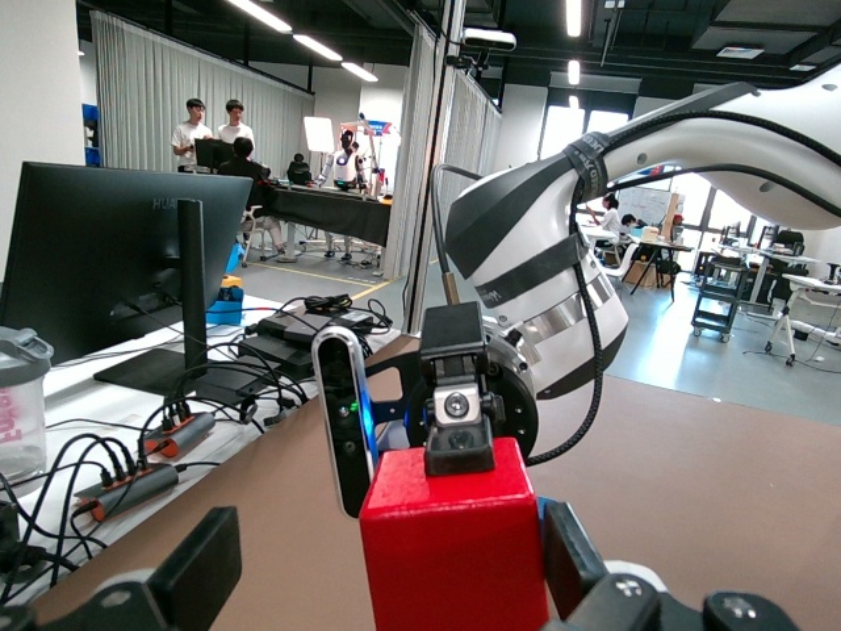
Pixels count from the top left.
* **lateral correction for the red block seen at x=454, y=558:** right: 1.9 cm
